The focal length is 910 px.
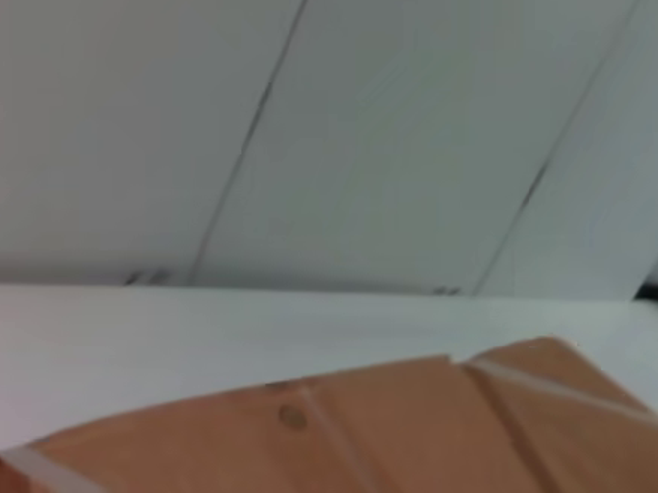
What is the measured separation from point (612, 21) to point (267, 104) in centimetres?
30.8

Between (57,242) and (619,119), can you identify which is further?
(619,119)

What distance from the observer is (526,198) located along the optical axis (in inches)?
31.27

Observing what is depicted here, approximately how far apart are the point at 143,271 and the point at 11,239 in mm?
100

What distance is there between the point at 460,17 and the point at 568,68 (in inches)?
5.32

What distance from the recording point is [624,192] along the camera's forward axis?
34.20 inches

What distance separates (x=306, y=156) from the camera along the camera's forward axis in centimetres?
64.2

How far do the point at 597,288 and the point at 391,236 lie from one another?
30.3 centimetres

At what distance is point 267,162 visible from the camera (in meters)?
0.627

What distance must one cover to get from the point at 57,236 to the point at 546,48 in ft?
1.294

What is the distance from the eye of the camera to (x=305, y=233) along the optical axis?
0.682 m

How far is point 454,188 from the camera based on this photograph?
0.740 m

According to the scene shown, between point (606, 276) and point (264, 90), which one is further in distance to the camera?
point (606, 276)

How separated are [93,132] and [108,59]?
4.6 cm

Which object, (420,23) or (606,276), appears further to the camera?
(606,276)

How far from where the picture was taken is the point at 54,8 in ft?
1.598

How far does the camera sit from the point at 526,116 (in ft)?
2.422

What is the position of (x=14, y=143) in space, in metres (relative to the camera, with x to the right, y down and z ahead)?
(-0.176, -0.058, 0.513)

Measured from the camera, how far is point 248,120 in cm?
60.0

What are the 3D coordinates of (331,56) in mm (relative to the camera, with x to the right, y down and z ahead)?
(2, -127, 605)

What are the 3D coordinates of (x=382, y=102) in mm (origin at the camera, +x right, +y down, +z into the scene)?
(39, -103, 650)
